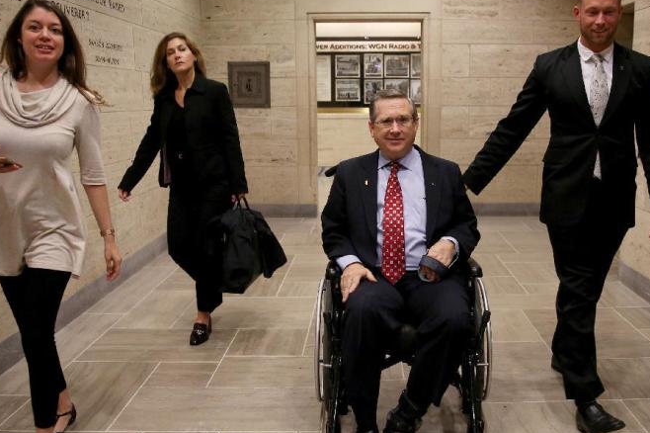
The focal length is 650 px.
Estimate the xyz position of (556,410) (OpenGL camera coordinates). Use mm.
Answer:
(996, -835, -2696)

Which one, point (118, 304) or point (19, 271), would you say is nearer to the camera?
point (19, 271)

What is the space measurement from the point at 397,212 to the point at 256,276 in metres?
1.13

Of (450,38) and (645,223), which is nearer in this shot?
(645,223)

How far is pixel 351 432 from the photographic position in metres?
2.58

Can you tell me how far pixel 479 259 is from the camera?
210 inches

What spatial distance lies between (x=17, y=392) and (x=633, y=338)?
3136 mm

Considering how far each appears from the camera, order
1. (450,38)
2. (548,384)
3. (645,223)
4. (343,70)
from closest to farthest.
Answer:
(548,384), (645,223), (450,38), (343,70)

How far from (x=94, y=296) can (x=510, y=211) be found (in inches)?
186

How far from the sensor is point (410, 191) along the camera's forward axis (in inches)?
95.9

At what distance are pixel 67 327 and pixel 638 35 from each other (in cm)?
404

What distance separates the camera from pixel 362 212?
242cm

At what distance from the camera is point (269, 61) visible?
23.5ft

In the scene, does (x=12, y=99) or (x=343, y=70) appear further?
(x=343, y=70)

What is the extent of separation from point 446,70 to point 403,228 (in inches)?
198

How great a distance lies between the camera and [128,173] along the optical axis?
11.4ft

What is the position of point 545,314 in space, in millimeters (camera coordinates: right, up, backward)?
(1381, -615, -3929)

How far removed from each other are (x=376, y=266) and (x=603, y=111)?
1.05 m

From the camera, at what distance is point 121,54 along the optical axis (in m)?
4.93

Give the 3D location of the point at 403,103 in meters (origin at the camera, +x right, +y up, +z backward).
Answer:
(0.29, 0.42, -2.39)

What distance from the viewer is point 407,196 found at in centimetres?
243

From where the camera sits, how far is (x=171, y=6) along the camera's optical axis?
611 centimetres

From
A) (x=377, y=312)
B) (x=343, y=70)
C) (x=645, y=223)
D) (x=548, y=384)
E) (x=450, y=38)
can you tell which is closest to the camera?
(x=377, y=312)
